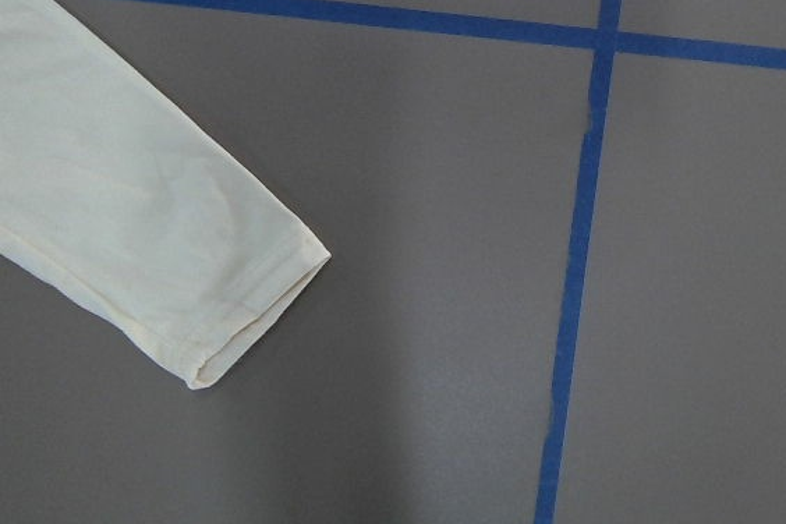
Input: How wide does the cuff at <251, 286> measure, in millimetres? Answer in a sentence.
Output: The physical width of the cuff at <251, 286> comes out to 26 millimetres.
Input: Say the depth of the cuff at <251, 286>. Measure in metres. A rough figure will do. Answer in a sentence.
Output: The cuff at <251, 286> sits 0.32 metres from the camera.
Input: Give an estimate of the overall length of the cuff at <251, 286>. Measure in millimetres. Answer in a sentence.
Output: In real life, the cuff at <251, 286> is about 99 millimetres long.
